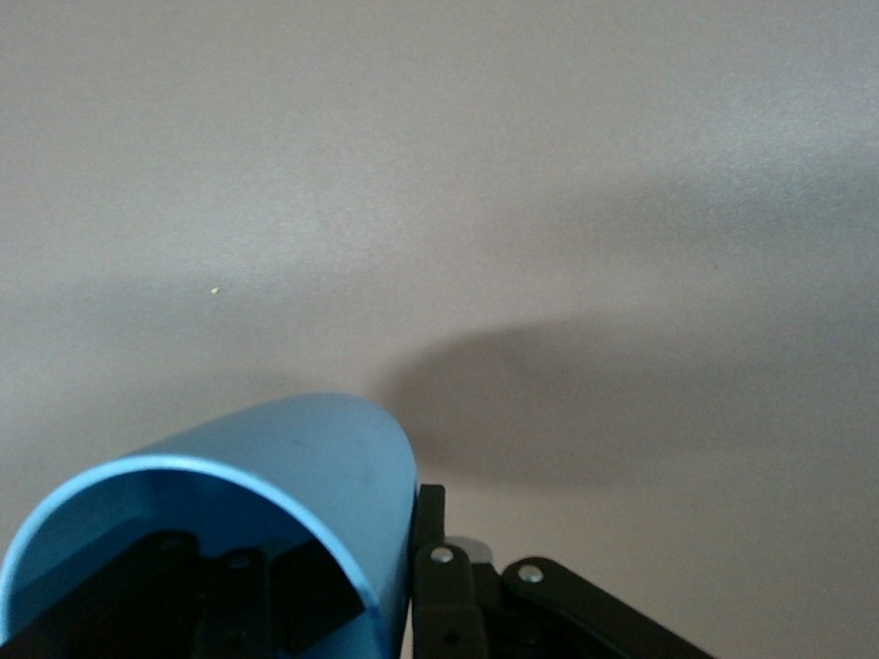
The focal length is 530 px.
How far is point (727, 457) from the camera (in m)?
0.232
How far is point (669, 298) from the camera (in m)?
0.222
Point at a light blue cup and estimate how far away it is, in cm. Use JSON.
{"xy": [289, 472], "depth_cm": 10.6}
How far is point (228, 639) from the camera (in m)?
0.092
